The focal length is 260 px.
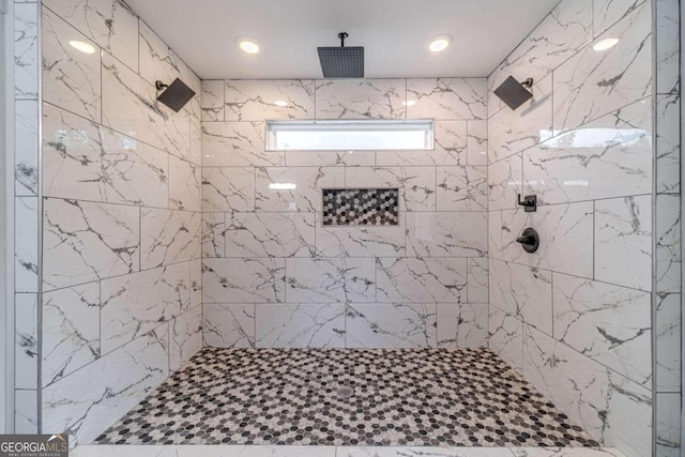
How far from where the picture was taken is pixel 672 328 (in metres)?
1.01

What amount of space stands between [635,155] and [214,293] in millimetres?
2654

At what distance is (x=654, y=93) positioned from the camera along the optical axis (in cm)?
101

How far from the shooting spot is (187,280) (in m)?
1.99

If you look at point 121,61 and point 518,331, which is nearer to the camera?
point 121,61

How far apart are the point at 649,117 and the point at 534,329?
4.02 feet

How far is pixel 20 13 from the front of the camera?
1046mm

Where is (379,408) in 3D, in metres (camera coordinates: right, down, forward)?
(0.20, 0.98, 1.43)

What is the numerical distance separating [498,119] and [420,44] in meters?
0.83

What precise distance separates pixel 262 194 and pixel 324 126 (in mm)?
782

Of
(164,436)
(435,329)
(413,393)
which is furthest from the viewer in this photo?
(435,329)

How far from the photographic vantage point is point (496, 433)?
1.25 metres

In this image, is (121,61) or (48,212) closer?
(48,212)

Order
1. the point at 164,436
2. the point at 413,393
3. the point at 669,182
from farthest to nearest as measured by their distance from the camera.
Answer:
1. the point at 413,393
2. the point at 164,436
3. the point at 669,182

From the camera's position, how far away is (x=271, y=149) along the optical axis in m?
2.21

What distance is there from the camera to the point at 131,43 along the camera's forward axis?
1.48 m

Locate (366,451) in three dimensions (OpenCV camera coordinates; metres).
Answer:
(0.11, 0.97, 1.15)

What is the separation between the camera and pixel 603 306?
119 cm

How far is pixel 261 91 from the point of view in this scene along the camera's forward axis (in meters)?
2.18

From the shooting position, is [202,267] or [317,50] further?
[202,267]

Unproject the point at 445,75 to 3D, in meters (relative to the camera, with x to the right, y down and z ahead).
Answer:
(0.84, -1.24, 2.13)

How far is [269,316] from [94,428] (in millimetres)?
1114

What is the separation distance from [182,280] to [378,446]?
164 centimetres
